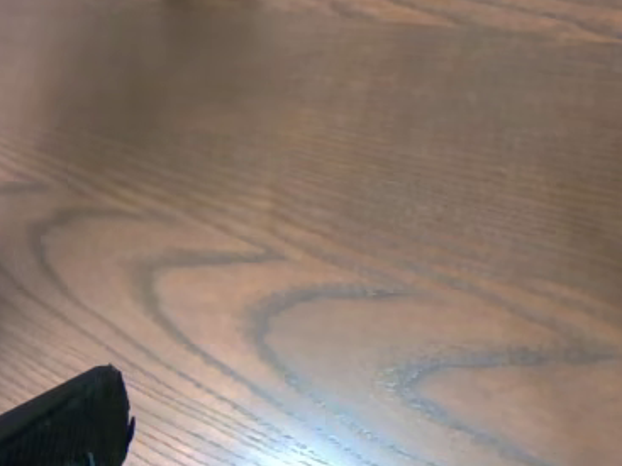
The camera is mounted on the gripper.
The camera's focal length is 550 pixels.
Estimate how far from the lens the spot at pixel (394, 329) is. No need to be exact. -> The spot at pixel (394, 329) sits about 0.30 m away.
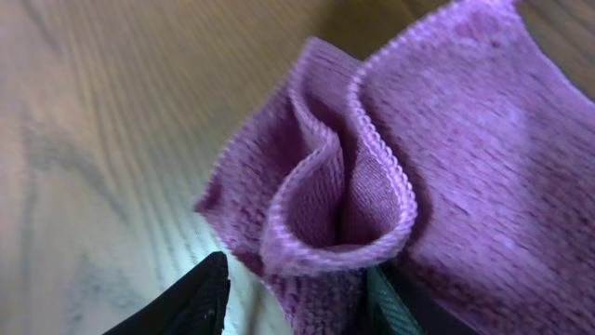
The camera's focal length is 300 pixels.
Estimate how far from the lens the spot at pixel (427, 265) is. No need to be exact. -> The spot at pixel (427, 265) sits about 0.08 m away.
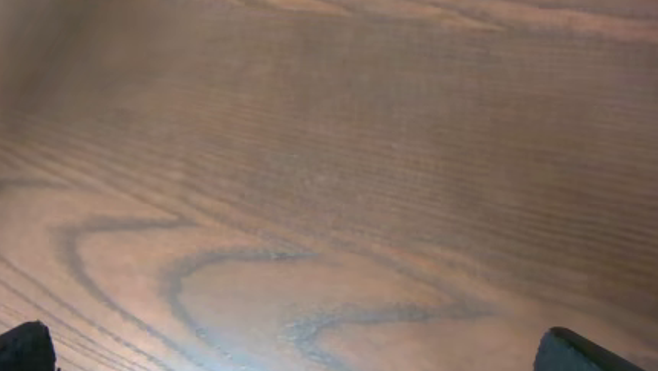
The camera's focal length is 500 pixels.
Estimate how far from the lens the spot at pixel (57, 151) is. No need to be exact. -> The spot at pixel (57, 151) sits about 0.38 m away.
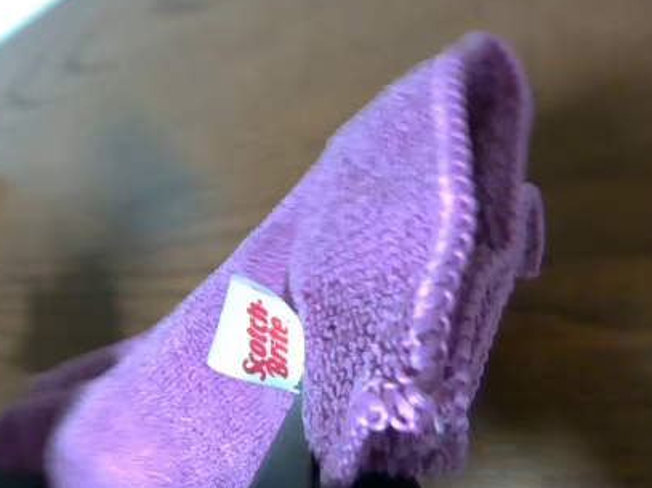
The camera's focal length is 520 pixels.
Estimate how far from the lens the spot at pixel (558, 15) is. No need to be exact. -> The spot at pixel (558, 15) sits about 0.17 m away.
